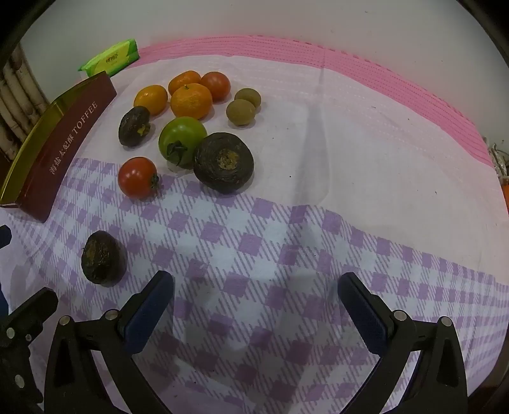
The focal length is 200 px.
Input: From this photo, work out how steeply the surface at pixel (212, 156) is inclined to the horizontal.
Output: 24 deg.
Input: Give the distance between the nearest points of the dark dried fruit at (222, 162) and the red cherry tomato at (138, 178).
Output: 0.03 metres.
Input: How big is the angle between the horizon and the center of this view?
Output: 64 deg.
